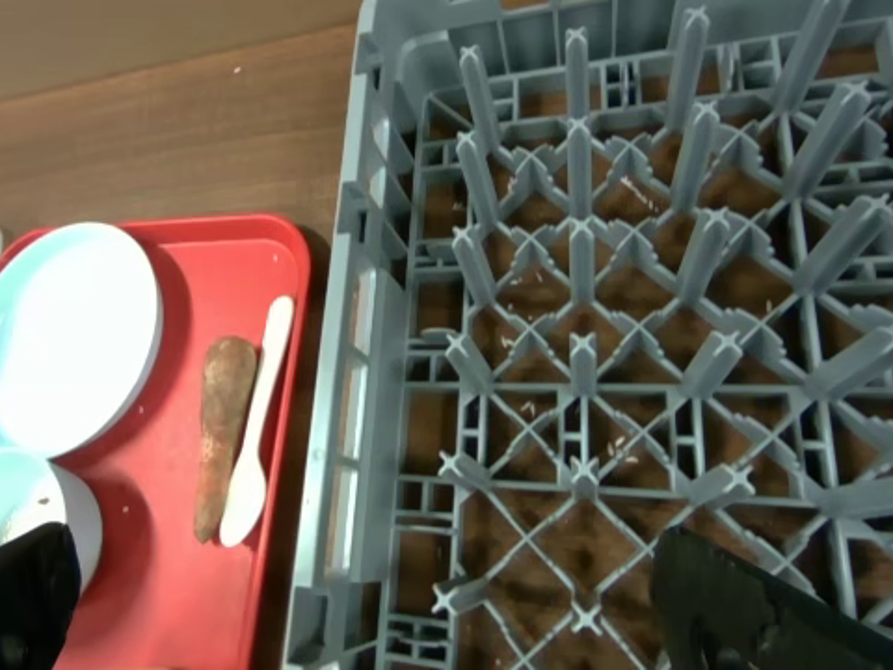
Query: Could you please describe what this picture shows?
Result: A grey plastic rack with rows of upright pegs sits on a wooden surface beside a red tray holding a white plate, a white cup or bowl, a white spoon and a brown, worn-looking utensil, with dark gripper parts at the bottom edges.
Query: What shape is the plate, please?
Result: The plate is round.
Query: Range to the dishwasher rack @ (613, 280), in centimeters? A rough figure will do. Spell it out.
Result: Thirty-four centimetres
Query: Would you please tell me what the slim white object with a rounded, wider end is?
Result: It is a spoon.
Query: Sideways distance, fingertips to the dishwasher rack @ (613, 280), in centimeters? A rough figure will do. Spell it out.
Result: Right: fourteen centimetres
